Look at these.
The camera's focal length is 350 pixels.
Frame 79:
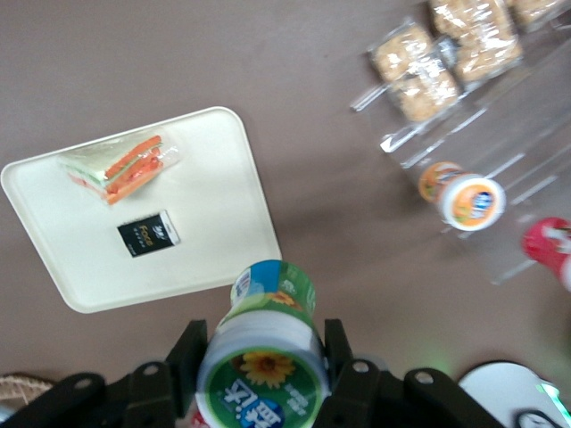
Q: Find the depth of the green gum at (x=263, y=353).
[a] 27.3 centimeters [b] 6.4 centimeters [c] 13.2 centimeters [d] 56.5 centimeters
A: [c] 13.2 centimeters
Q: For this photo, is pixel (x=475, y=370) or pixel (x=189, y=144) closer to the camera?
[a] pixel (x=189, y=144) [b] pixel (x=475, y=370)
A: [a] pixel (x=189, y=144)
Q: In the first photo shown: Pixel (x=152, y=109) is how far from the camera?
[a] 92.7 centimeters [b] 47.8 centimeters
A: [b] 47.8 centimeters
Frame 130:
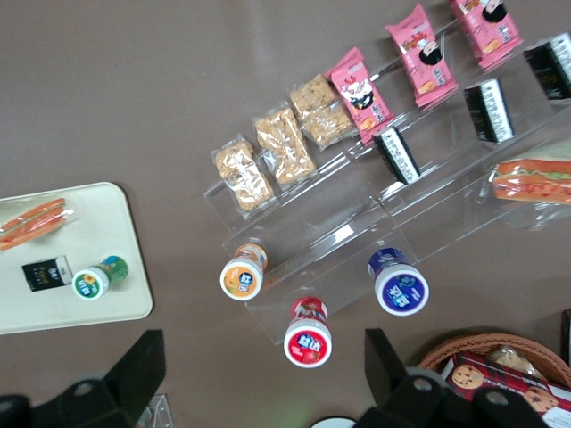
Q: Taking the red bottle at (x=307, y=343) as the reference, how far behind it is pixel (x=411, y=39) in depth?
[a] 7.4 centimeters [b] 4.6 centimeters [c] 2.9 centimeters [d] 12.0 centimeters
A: [a] 7.4 centimeters
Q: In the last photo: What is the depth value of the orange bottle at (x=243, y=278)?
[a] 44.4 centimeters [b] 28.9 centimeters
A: [a] 44.4 centimeters
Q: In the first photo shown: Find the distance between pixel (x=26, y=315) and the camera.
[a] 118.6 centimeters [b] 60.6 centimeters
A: [b] 60.6 centimeters
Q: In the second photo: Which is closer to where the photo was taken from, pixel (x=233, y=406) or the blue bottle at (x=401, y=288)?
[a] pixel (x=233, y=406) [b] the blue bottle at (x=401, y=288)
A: [b] the blue bottle at (x=401, y=288)
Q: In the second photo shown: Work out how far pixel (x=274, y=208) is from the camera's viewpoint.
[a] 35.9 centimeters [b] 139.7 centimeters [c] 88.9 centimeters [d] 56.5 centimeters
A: [d] 56.5 centimeters
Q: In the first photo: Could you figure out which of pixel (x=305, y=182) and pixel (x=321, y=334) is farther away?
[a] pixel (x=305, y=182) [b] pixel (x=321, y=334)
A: [b] pixel (x=321, y=334)
